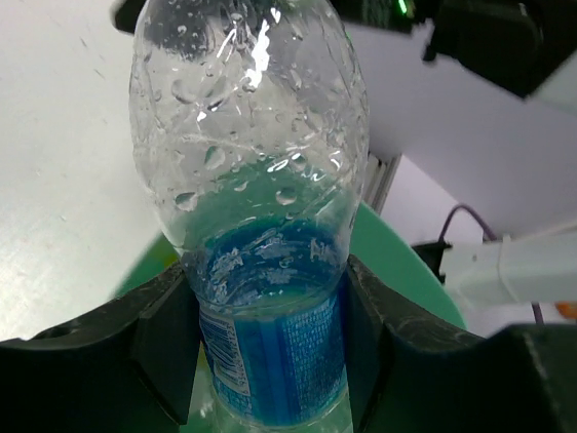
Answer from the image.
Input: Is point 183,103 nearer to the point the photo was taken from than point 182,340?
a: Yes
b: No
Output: b
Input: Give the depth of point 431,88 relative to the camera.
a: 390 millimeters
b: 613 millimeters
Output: b
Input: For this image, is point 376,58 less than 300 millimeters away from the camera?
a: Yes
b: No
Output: b
